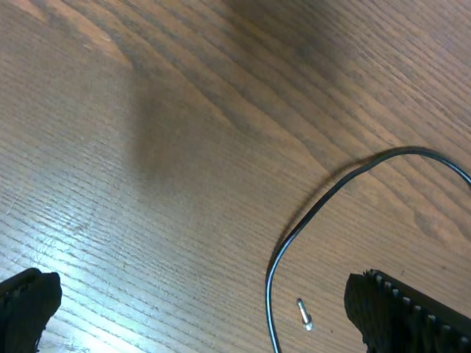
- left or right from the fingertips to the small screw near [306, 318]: right
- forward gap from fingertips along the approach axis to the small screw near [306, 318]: 10 cm
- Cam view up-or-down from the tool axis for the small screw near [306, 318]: down
